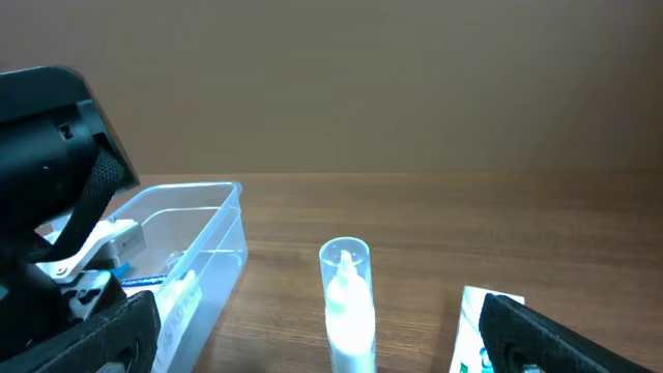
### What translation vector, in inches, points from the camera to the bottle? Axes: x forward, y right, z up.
7.7, 0.4, -3.2

